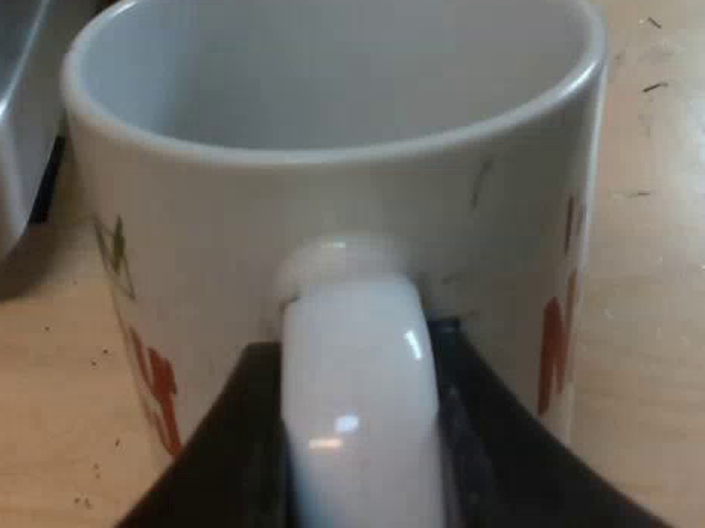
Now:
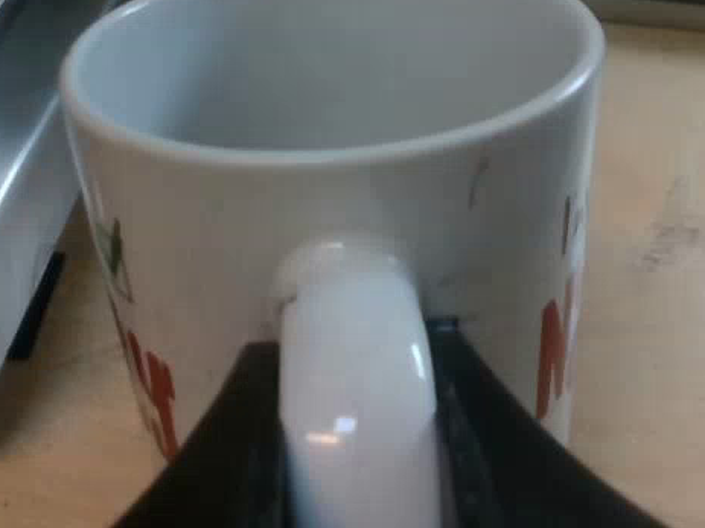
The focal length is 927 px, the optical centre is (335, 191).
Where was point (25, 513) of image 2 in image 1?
[65, 334]
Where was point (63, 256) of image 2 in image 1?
[63, 140]
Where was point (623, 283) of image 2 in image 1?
hidden
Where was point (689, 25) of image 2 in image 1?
out of view
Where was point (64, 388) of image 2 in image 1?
[82, 239]
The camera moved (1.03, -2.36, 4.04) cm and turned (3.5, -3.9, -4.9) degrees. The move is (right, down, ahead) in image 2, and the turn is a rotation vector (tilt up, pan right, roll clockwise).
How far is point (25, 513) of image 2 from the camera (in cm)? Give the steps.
In image 1: (65, 334)
Lens distortion: small
With the camera's turn undone = (65, 334) rotated by (-3.5, 3.9, 4.9) degrees = (116, 369)
Disparity in y = 369 - 513 = -144 px
Pixels from centre = 369 - 191 = 178 px
Depth = (focal length * move down - pixels from centre * move ahead) / disparity = (927 * (-2.36) - 178 * 4.04) / (-144) = (-2187.72 - 719.12) / (-144) = -2906.84 / (-144) = 20.2 cm
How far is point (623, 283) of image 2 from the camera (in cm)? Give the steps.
In image 1: hidden, so can't triangulate
Depth ~ 26.3 cm
